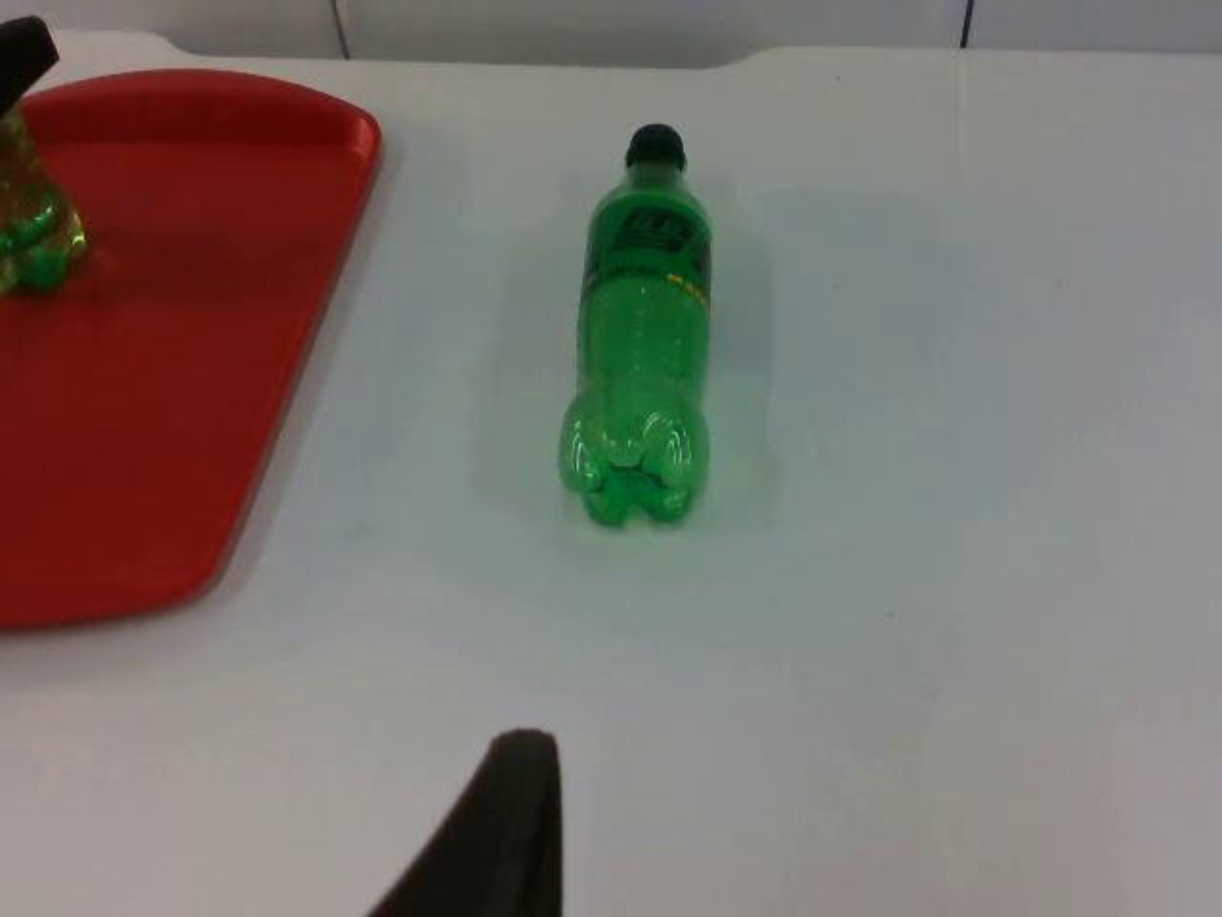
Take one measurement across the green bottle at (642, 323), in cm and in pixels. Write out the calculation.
Physical size ≈ 5.6 cm
Edges: (579, 323), (709, 325)
Size in the image = sqrt((709 - 579)^2 + (325 - 323)^2) = 130 px
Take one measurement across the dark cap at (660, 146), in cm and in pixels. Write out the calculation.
Physical size ≈ 2.6 cm
Edges: (631, 144), (682, 148)
Size in the image = sqrt((682 - 631)^2 + (148 - 144)^2) = 51 px
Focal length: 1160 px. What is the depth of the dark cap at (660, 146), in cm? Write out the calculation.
Depth = focal length * physical size / size in the image = 1160 * 2.6 / 51 = 59.1 cm
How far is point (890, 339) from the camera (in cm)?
55.3
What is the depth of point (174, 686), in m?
0.452
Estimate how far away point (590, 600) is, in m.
0.466
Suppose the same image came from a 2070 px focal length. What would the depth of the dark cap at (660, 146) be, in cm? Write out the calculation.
Depth = focal length * physical size / size in the image = 2070 * 2.6 / 51 = 105.5 cm
